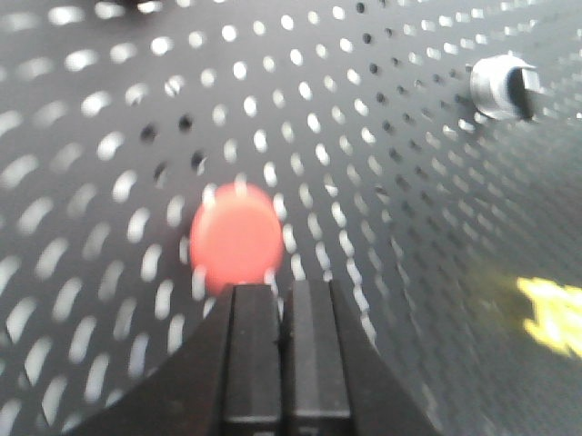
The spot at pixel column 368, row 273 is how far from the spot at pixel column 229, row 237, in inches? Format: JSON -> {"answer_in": 4}
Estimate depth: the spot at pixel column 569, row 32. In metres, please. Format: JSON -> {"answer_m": 0.35}
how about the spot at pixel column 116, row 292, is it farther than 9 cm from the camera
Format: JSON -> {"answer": true}
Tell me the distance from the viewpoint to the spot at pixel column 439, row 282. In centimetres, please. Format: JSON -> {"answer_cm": 27}
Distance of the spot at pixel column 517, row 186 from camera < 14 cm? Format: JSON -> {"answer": false}
